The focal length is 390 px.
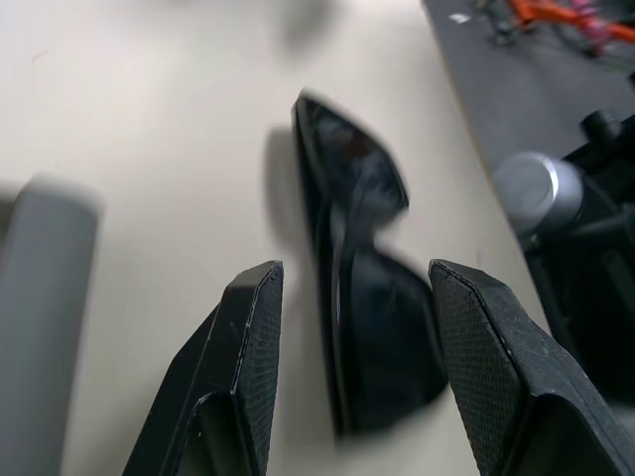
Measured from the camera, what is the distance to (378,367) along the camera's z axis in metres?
0.116

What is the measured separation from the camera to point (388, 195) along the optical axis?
15.9cm

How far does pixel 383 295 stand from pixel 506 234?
8.7cm

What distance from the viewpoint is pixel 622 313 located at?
0.271m

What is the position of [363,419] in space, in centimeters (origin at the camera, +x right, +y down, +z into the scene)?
(1.4, 5.0, 10.8)

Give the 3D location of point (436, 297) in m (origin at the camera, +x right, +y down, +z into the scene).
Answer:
(0.036, 0.016, 0.114)

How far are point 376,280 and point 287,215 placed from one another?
0.162ft

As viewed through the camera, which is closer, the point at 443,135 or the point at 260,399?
the point at 260,399

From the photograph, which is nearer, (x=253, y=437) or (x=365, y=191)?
(x=253, y=437)

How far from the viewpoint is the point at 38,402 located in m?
0.097

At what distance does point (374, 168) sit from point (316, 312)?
2.58 inches

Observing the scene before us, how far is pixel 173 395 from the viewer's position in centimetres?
6.2

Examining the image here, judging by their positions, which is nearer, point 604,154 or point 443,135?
point 443,135

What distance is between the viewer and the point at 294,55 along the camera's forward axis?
209mm

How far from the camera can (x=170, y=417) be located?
0.058 meters

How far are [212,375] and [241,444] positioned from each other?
0.013 meters

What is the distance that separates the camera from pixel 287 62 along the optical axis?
20.5cm
